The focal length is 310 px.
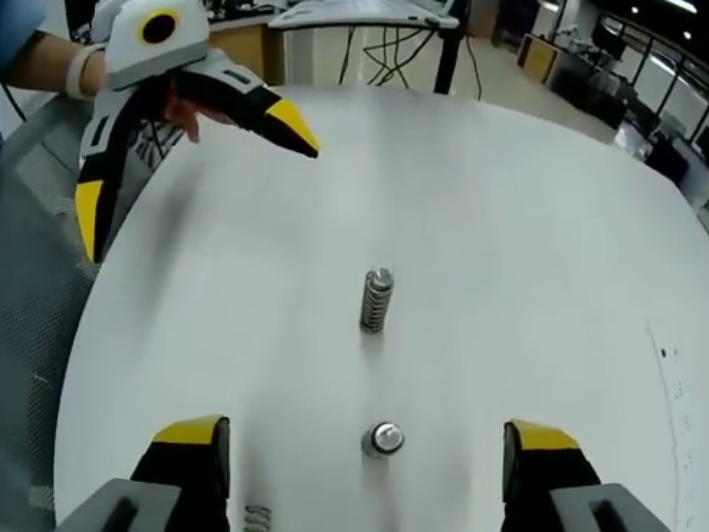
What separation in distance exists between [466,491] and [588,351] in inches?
6.16

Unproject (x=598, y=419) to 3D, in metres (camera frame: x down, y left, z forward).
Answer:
(0.115, -0.192, 0.158)

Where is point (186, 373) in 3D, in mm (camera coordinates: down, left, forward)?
(69, 114, 173)

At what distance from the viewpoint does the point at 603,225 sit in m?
0.30

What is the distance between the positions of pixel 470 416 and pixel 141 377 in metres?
0.23

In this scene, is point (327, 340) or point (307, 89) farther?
point (307, 89)

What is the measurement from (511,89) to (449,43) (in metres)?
3.28

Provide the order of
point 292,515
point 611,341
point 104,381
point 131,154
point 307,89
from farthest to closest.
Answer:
point 307,89
point 131,154
point 611,341
point 104,381
point 292,515

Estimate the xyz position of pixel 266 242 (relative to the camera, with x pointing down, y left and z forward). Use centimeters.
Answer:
(-2.0, 7.1, 24.2)

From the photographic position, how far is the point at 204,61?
6.84 inches

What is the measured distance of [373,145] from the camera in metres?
0.34

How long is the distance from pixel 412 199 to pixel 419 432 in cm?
20.4

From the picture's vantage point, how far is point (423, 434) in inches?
6.28

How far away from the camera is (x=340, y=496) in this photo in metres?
0.14

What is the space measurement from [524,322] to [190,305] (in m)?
0.26

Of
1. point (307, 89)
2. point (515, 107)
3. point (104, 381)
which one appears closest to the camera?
point (104, 381)

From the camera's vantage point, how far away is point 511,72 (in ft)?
11.07

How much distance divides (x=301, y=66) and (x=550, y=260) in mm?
2550

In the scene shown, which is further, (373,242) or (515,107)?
(515,107)

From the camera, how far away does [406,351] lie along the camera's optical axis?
0.630 feet

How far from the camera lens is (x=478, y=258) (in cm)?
24.3

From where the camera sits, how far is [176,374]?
0.564 ft
